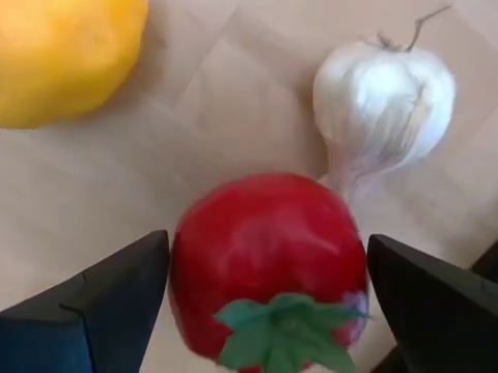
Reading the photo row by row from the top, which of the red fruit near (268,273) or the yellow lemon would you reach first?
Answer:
the yellow lemon
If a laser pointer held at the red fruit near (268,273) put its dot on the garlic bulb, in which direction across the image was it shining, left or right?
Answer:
right
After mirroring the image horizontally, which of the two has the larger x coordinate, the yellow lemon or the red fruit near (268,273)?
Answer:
the yellow lemon
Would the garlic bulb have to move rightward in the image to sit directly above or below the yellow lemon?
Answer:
no
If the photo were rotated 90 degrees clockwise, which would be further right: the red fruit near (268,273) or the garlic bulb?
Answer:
the garlic bulb
